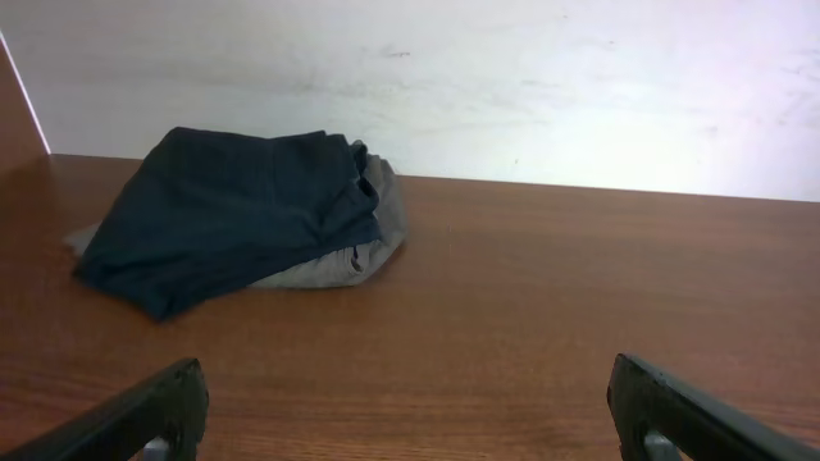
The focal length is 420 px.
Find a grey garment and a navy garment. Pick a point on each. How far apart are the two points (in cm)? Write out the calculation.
Grey garment: at (342, 268), depth ≈ 36.9 cm
Navy garment: at (240, 205), depth ≈ 39.9 cm
Gap across the image ≈ 11.9 cm
Depth gap = 39.9 - 36.9 = 3.0 cm
Distance = sqrt(gap across the image^2 + depth gap^2) = sqrt(11.9^2 + 3.0^2) = 12.3 cm
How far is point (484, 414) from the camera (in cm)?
28.4
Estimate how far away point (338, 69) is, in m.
0.548
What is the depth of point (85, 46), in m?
0.540
